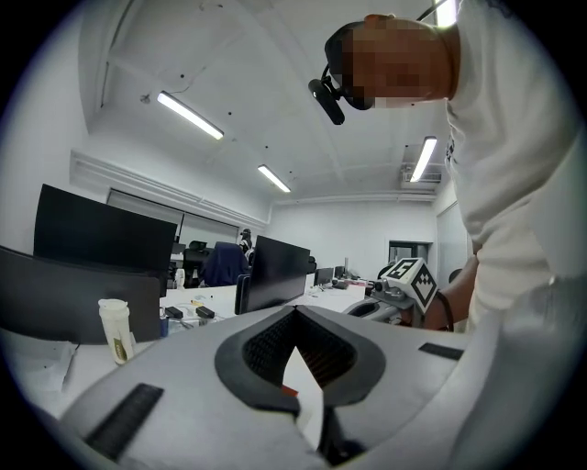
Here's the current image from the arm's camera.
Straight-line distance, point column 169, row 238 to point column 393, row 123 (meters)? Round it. 3.3 m or so.
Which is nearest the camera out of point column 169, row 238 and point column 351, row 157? The closer one is point column 169, row 238.
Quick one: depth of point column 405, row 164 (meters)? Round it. Looks like 2.4 m.
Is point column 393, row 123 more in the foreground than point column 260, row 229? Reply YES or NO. YES
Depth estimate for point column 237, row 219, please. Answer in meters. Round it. 3.9 m, roughly.
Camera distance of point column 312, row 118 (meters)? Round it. Point column 312, row 118 sits about 2.0 m away.
